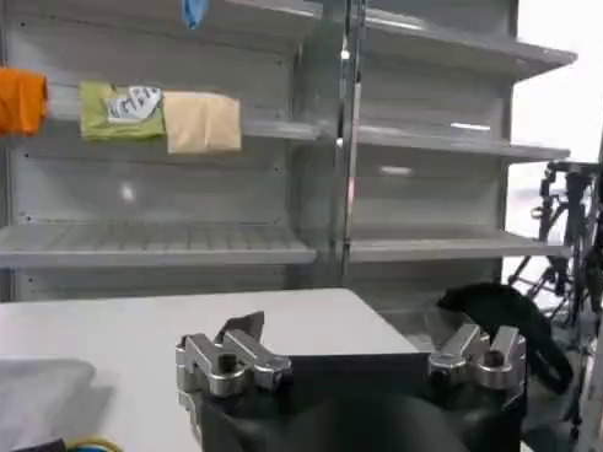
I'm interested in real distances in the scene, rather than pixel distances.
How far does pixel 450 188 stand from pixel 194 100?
1.14 meters

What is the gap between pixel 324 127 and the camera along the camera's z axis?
1183 mm

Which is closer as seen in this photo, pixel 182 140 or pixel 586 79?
pixel 182 140

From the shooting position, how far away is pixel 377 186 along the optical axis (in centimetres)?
164.7

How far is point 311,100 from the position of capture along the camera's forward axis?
1346 mm

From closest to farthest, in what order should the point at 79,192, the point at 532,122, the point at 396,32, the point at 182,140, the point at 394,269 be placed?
the point at 182,140 < the point at 396,32 < the point at 79,192 < the point at 394,269 < the point at 532,122

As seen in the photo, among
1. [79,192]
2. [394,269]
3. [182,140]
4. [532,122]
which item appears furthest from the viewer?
[532,122]

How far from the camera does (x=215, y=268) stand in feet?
4.97

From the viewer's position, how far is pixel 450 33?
1266 millimetres

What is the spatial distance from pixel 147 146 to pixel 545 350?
1453mm

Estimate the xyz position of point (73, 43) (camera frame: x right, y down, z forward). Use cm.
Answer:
(-72.6, -58.1, 136.8)

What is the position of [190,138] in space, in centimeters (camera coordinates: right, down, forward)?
(-28.5, -22.8, 109.2)

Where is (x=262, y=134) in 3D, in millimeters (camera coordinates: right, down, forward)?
(-107, -255, 1157)

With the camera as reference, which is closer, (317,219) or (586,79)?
(317,219)

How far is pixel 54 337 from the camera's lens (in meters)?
0.48

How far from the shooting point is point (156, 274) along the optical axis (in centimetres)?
147.9

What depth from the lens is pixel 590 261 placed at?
65.44 inches

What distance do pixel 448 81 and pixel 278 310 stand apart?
1465 mm

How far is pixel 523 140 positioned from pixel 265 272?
1.44m

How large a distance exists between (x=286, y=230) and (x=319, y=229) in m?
0.29

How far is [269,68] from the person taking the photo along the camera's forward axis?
151.0cm

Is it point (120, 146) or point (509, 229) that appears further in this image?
point (509, 229)

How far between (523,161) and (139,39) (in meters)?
1.49
